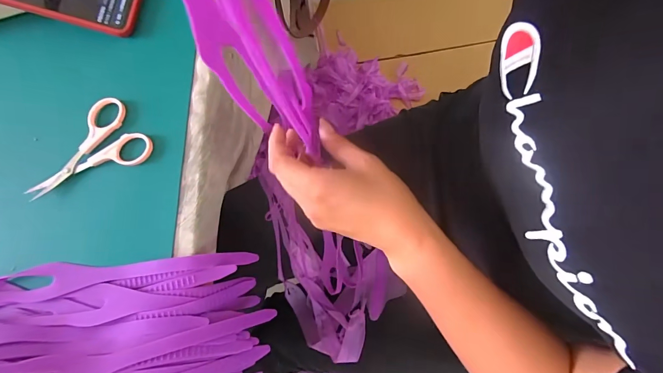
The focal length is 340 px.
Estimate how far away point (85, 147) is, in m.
0.306
